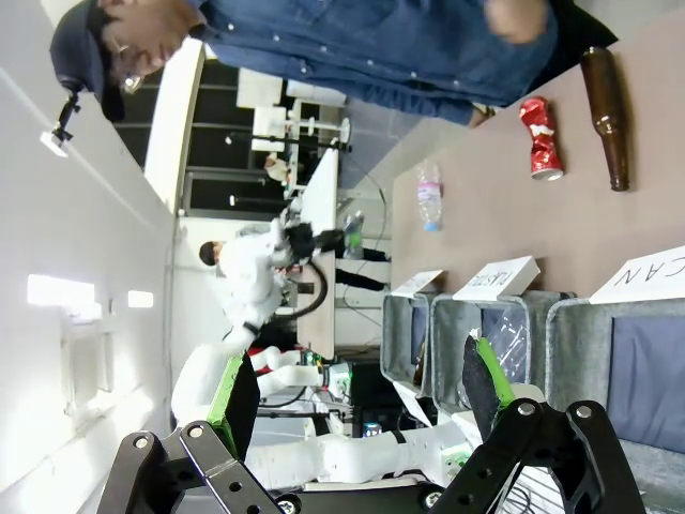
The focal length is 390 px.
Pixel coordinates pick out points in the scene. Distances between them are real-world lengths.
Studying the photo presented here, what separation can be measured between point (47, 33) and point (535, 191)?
2.588 metres

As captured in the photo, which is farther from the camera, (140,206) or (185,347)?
(185,347)

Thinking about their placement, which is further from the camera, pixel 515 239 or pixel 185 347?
pixel 185 347

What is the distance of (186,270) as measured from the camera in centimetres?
483.2

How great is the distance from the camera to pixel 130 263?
3.432 meters

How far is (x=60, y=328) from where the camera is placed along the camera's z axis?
205.9cm

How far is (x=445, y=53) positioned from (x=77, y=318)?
285.6 centimetres

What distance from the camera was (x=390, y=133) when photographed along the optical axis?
10.777 ft

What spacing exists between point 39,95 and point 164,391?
3.563 m

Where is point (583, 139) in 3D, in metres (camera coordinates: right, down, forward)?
(0.349, -0.184, 0.480)

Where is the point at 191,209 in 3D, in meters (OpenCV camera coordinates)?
(-2.116, -0.744, 4.930)

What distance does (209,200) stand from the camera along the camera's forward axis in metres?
5.021

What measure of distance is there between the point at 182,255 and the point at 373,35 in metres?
4.886

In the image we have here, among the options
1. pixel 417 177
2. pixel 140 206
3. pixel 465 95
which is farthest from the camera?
pixel 140 206

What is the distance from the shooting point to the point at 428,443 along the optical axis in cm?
90.3

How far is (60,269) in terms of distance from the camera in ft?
6.955

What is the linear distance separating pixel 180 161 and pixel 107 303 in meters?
2.682

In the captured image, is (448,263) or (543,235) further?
(448,263)

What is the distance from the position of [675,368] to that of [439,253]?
622mm

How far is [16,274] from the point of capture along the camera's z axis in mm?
1603

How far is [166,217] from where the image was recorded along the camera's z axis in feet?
15.544

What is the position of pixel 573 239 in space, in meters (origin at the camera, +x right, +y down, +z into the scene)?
(0.329, -0.037, 0.502)

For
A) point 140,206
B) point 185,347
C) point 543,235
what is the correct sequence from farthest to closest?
point 185,347
point 140,206
point 543,235
